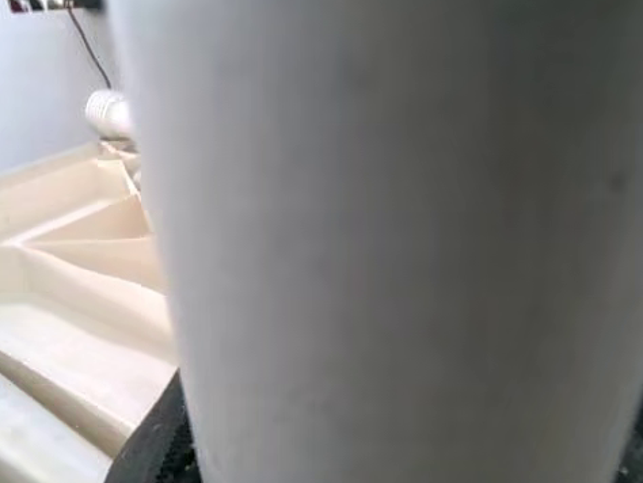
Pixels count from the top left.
**Work out how far the spot at [293, 373] is from the camera's viewpoint. No need to be exact. Write numbers in words.**
six centimetres

**Please tell me the depth of the spot at [373, 369] as seen from the camera. No need to be exact. Write numbers in words.**
five centimetres

**Camera-to-spot at [429, 149] range? No need to be exact. Write numbers in words.**
five centimetres

**What's the depth to the leg near [396, 250]? No need to be exact. Write numbers in words.**
five centimetres

**At what distance from the camera does the spot at [535, 65] appear? No need to be exact. Write numbers in words.**
five centimetres

